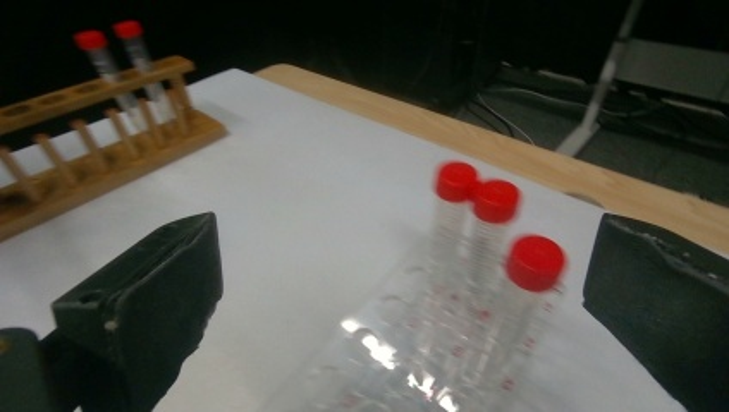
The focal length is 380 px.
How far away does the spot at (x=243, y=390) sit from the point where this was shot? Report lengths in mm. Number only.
229
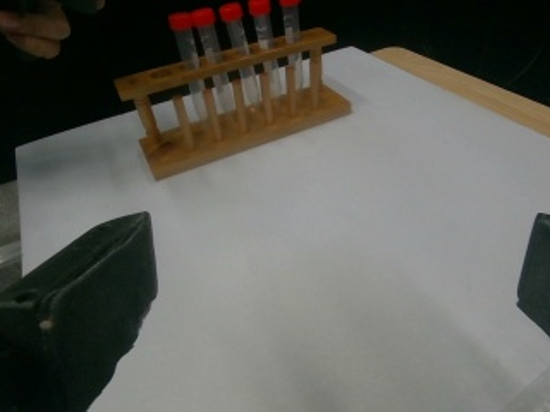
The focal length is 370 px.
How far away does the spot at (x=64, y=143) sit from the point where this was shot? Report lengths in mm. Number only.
463
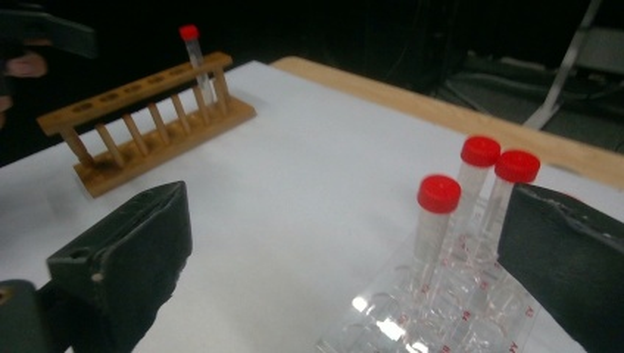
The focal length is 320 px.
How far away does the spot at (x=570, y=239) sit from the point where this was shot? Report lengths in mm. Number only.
68
